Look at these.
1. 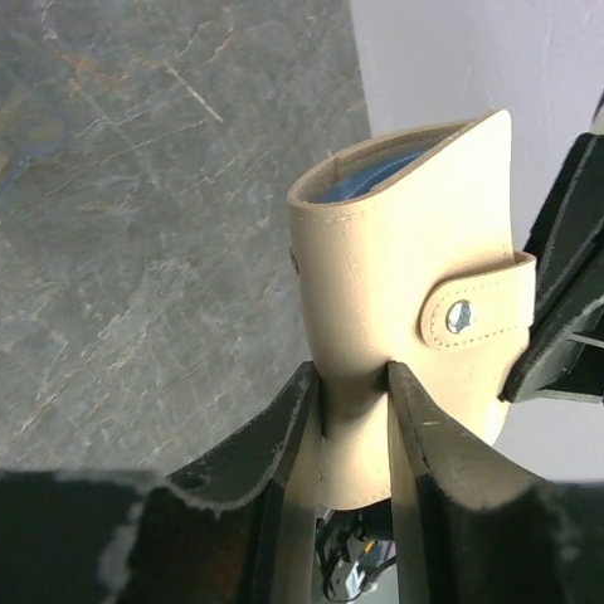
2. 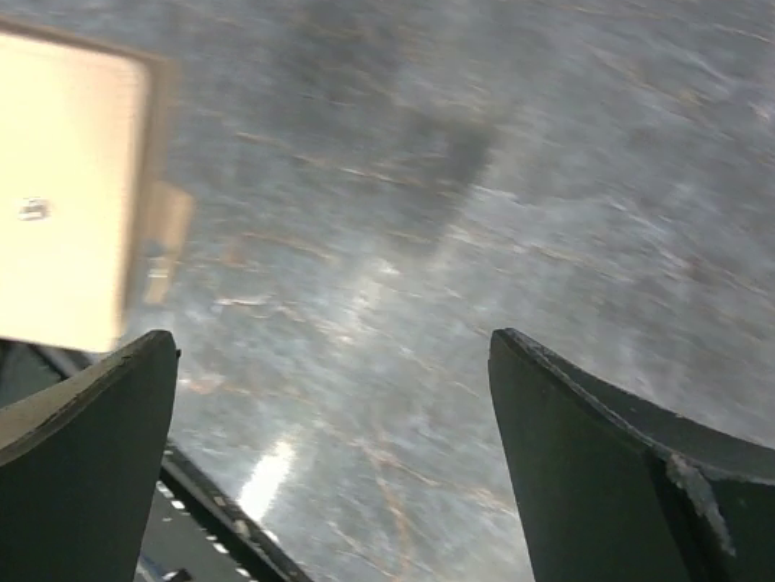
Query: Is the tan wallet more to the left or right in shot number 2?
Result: left
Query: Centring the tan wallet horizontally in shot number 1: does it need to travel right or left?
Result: left
